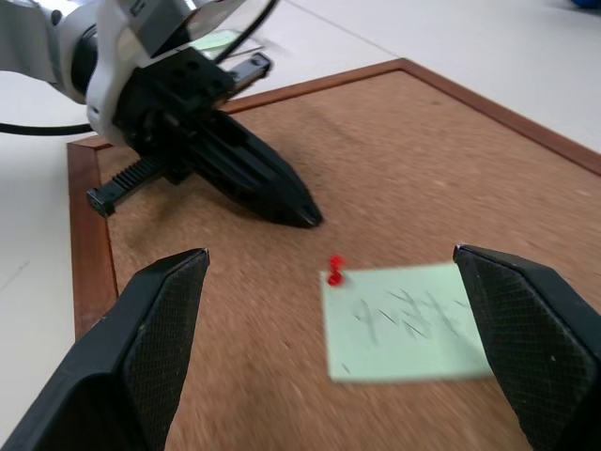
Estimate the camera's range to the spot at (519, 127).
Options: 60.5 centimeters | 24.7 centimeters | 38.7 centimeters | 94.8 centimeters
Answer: 24.7 centimeters
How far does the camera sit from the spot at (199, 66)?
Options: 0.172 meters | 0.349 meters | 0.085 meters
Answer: 0.172 meters
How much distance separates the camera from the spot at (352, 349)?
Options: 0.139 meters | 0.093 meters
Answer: 0.139 meters
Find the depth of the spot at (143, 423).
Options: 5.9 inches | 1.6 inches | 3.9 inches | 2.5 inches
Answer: 2.5 inches
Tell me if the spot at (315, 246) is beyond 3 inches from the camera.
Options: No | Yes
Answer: Yes
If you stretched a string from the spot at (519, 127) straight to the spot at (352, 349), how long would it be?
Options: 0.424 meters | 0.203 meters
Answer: 0.203 meters
